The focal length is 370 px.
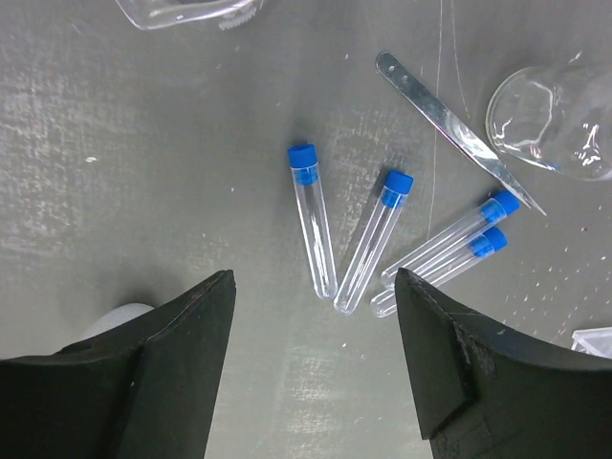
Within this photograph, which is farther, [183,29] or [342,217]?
[342,217]

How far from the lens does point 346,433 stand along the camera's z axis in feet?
0.856

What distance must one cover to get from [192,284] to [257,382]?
7.9 cm

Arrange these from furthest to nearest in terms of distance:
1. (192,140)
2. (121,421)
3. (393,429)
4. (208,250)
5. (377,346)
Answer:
(393,429) → (377,346) → (208,250) → (192,140) → (121,421)

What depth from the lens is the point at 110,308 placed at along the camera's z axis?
19.5 cm

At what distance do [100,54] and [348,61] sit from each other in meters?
0.105

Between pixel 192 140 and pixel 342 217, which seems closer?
pixel 192 140

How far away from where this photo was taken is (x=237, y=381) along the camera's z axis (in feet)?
0.747

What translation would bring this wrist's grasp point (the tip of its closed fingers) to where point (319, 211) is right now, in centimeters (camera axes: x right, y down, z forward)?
(0.4, -2.9, 4.4)

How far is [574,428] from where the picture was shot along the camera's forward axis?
1.98 inches

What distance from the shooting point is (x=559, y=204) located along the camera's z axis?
21.7 centimetres

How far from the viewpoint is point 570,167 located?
6.14 inches

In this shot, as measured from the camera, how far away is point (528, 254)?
0.227m

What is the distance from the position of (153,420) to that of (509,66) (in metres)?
0.205

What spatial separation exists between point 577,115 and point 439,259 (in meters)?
0.099

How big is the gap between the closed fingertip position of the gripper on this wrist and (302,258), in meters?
0.054

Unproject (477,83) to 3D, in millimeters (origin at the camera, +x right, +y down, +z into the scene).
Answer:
(82, -72, 182)

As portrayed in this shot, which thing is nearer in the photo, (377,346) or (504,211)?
(504,211)

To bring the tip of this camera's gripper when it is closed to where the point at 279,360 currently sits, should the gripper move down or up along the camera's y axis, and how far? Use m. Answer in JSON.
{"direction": "down", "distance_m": 0.060}

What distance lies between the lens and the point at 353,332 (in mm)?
228

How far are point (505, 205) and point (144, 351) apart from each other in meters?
0.190

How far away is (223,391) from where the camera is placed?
0.229m

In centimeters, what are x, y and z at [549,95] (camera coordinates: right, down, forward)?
(12.1, -6.9, 18.8)

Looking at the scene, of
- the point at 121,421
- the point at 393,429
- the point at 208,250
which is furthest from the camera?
the point at 393,429

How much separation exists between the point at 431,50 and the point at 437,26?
0.40 inches

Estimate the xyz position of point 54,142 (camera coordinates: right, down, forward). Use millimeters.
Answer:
(-112, -38, 161)

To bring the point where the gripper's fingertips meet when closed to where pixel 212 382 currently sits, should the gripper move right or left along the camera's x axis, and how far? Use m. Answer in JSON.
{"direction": "left", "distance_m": 0.032}
